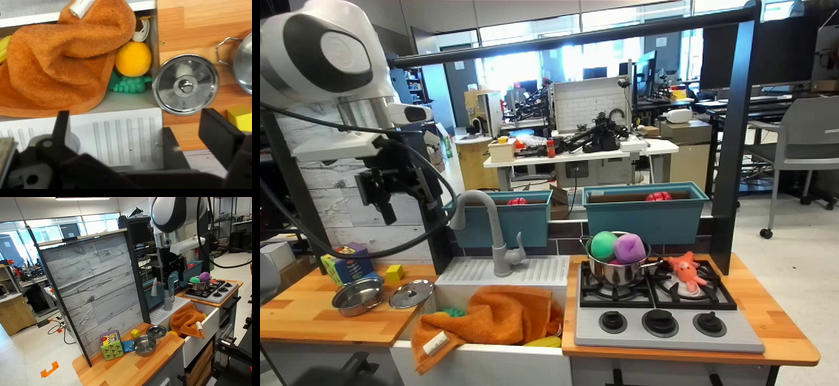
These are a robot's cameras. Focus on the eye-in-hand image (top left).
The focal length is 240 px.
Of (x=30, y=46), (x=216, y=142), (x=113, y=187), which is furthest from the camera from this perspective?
(x=30, y=46)

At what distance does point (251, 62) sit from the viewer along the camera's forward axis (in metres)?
0.363

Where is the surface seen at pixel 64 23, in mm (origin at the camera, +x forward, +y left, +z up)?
(338, 89, 102)

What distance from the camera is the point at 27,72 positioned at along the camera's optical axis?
37.7 cm

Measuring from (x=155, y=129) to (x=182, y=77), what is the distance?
0.091 meters

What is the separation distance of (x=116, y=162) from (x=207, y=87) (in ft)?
0.604

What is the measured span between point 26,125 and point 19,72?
86 millimetres

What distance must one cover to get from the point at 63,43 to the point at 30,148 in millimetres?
246

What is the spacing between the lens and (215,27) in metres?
0.357

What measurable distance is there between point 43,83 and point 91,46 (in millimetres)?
106

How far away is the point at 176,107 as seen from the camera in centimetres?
37.3

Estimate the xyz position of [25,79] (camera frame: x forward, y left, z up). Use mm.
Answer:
(376, 165, 25)

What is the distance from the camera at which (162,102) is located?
0.368 meters

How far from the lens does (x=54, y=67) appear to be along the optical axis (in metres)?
0.359

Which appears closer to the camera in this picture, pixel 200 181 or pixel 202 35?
pixel 200 181

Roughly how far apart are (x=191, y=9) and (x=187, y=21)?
0.017 m

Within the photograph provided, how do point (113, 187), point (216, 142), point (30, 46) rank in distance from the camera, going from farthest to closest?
point (30, 46), point (216, 142), point (113, 187)

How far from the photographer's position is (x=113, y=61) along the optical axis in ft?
1.318

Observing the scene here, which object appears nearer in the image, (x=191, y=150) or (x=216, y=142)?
(x=216, y=142)

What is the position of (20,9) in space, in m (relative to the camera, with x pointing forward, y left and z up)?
(0.869, 0.401, 0.323)

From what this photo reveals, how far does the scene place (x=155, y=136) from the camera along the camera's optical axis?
388 millimetres

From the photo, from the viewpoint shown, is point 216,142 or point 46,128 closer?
point 216,142

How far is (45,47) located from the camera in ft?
1.097
